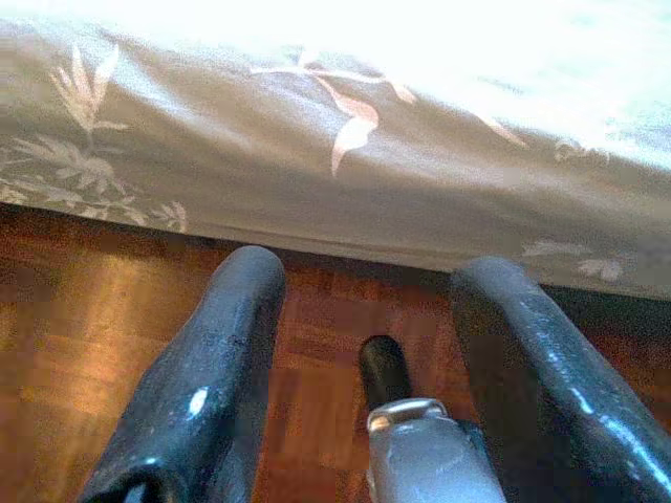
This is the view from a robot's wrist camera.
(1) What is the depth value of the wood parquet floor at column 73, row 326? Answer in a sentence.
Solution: The distance between the lens and the wood parquet floor at column 73, row 326 is 66.1 cm.
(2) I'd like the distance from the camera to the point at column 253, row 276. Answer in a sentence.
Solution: Relative to the camera, the point at column 253, row 276 sits at a depth of 8.5 cm.
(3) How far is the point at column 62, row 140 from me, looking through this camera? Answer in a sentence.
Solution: The point at column 62, row 140 is at a depth of 30.2 cm.
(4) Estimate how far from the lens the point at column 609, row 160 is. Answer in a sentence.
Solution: The estimated depth of the point at column 609, row 160 from the camera is 26.4 cm.
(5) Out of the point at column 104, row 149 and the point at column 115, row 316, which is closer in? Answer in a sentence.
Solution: Of the point at column 104, row 149 and the point at column 115, row 316, the one in front from the camera's view is the point at column 104, row 149.
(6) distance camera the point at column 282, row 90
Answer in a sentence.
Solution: From where the picture was taken, the point at column 282, row 90 is about 27.1 cm away.
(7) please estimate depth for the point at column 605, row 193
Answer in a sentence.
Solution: The camera sees the point at column 605, row 193 at a depth of 27.3 cm.
